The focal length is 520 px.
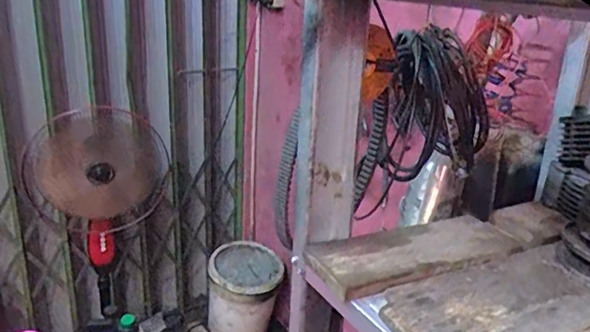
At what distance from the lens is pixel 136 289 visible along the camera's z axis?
2100 mm

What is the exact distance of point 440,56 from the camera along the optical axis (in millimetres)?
689

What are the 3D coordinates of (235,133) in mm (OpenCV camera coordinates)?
(-230, -128, 2021)

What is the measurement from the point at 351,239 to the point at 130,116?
1.17 m

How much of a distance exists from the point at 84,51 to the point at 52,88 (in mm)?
185

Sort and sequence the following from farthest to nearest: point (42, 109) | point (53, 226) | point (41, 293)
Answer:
point (41, 293), point (53, 226), point (42, 109)

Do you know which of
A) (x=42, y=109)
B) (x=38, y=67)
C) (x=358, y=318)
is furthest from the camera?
(x=42, y=109)

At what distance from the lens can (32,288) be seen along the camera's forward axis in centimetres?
191.9

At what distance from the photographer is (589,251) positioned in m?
0.68

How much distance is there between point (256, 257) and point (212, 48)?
80.0 centimetres

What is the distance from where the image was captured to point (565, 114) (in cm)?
87.4

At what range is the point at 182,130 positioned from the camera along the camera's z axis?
1.93 metres

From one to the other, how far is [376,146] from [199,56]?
3.859 ft

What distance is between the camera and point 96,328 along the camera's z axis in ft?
5.64

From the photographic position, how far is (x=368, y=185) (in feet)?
2.73

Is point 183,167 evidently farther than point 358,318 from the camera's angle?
Yes

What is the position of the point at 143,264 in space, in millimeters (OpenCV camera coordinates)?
(-600, 393, 2061)

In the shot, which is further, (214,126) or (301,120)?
(214,126)

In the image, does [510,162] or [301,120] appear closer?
[301,120]

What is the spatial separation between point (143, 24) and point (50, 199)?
627 millimetres

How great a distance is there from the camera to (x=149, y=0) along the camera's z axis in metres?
1.55

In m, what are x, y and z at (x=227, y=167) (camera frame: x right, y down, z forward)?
(-0.271, 0.007, 2.075)

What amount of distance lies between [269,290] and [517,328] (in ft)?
4.74
